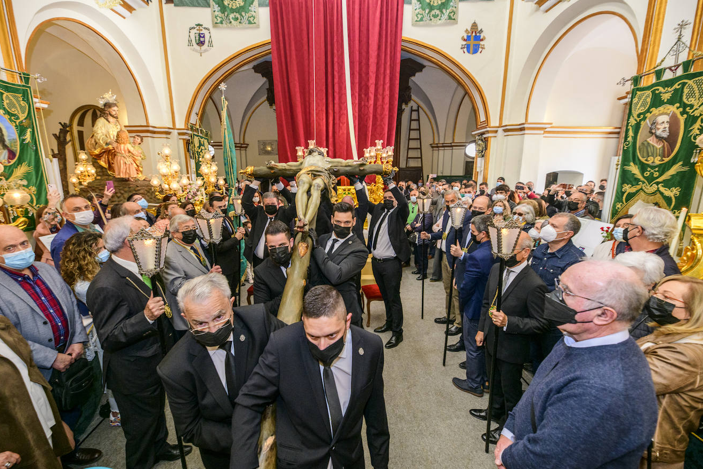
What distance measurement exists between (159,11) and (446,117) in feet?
41.8

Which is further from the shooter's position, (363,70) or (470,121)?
(470,121)

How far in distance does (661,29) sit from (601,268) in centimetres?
690

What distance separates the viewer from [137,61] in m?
8.88

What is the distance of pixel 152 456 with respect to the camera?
2487mm

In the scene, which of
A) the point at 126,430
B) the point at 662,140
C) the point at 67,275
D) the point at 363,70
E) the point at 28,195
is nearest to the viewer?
the point at 126,430

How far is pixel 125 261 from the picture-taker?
239cm

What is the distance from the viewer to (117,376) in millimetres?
2325

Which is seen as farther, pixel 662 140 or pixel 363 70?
pixel 363 70

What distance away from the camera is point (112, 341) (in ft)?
6.97

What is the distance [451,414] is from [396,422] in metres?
0.58

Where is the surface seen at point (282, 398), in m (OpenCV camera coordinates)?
(-0.36, 0.86, 1.73)

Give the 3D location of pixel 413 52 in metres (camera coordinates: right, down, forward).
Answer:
(1.99, -5.83, 10.43)

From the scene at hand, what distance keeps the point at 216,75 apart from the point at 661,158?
36.6 ft

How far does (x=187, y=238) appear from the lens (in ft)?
10.6

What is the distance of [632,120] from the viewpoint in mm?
6029

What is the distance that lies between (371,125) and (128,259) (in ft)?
28.7

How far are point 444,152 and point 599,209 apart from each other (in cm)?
1042

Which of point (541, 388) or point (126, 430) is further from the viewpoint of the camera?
point (126, 430)

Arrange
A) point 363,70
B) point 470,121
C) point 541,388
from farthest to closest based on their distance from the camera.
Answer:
1. point 470,121
2. point 363,70
3. point 541,388

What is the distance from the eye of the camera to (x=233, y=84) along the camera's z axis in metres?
15.0

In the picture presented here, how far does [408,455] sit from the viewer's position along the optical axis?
9.25ft

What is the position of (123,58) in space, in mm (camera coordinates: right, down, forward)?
(-6012, -4649, 8469)
